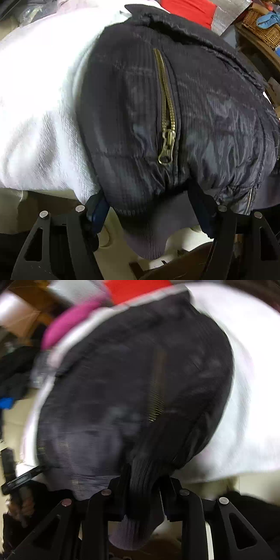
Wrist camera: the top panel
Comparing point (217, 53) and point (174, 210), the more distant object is point (217, 53).
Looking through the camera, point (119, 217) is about 10.1 centimeters away.
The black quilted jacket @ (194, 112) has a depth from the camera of 11.8 centimeters.
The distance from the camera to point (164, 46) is 16.7 centimeters.
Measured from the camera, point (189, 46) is 19.7 centimeters away.
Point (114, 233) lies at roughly 33.1 centimeters from the camera.
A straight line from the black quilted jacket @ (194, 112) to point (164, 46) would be 13.1 centimeters long.
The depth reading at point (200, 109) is 12.2 centimeters.
